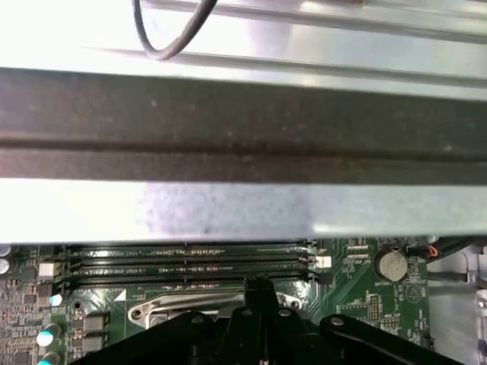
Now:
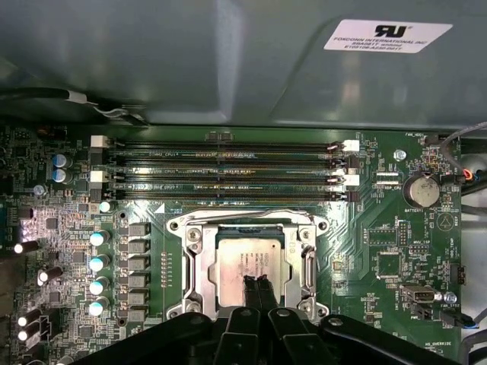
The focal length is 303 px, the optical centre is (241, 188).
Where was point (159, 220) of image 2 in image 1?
[120, 309]
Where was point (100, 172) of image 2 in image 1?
[52, 265]
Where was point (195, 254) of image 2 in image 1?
hidden
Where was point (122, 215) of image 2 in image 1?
[77, 305]
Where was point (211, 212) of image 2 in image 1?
[178, 297]
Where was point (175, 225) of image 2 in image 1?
[138, 313]
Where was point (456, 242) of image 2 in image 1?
[424, 313]
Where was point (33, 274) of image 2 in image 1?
out of view
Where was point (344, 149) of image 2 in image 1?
[314, 230]
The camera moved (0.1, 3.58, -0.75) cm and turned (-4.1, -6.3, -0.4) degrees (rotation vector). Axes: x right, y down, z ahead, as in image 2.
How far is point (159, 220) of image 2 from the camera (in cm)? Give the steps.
Same point in image 1: (120, 309)
Lens distortion: small
Corrected for the turn = (120, 309) rotated by (4.1, 6.3, 0.4) degrees = (159, 280)
Shift in y = 280 - 220 = 60 px
Pixels from centre = 280 - 188 = 92 px
Depth = (focal length · move down - pixels from centre · move ahead) / shift = (303 · 3.58 - 92 · (-0.75)) / 60 = (1084.74 - (-69)) / 60 = 1153.74 / 60 = 19.2 cm
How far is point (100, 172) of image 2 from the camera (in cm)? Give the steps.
Same point in image 1: (52, 265)
Lens distortion: small
Corrected for the turn = (52, 265) rotated by (4.1, 6.3, 0.4) degrees = (97, 237)
Shift in y = 237 - 172 = 65 px
Pixels from centre = 237 - 188 = 49 px
Depth = (focal length · move down - pixels from centre · move ahead) / shift = (303 · 3.58 - 49 · (-0.75)) / 65 = (1084.74 - (-36.75)) / 65 = 1121.49 / 65 = 17.3 cm
